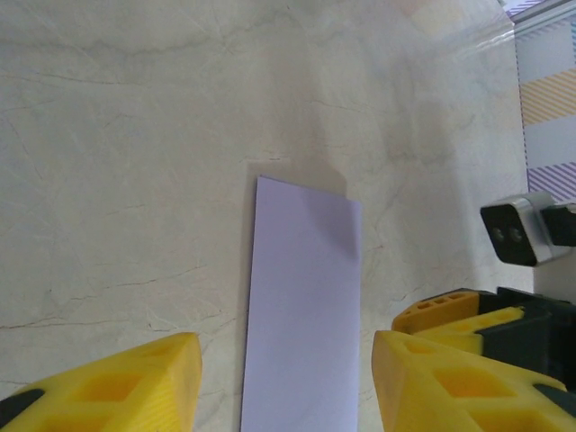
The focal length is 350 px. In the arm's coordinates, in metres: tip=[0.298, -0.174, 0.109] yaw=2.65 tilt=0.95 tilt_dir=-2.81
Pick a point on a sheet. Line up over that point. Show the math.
Sheet: at (301, 315)
Spot straight below the gripper: (145, 324)
Offset right in the picture ≈ 0.100 m
Offset up in the picture ≈ -0.002 m
Picture right, in the arm's axes = (cos(yaw), sin(yaw)) = (cos(2.65), sin(2.65)) = (-0.882, 0.472)
Picture up, in the arm's axes = (-sin(yaw), cos(yaw)) = (-0.472, -0.882)
Move = offset right × picture right + offset up × picture up = 0.100 × (-0.882, 0.472) + (-0.002) × (-0.472, -0.882) = (-0.087, 0.049) m
Target = tip + move = (0.298, -0.174) + (-0.087, 0.049) = (0.211, -0.125) m
Length of the move = √((-0.087)² + 0.049²) = 0.100 m
Already lined up (within 0.02 m)? 0.100 ≥ 0.02, so no
